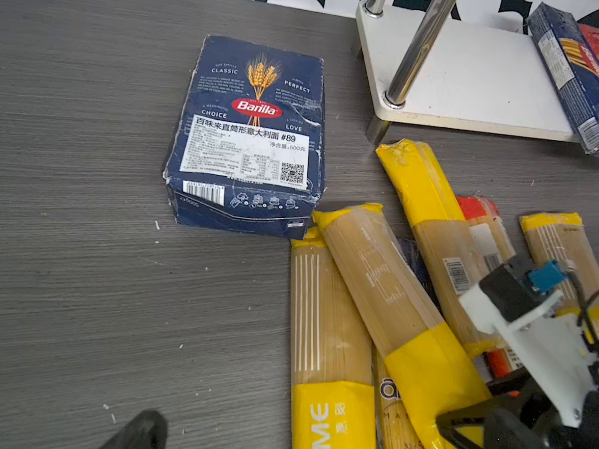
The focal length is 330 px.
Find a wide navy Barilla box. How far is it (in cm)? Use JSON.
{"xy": [243, 171], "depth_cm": 30.8}
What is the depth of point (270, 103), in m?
0.347
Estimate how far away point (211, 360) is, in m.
0.304
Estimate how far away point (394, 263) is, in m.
0.334
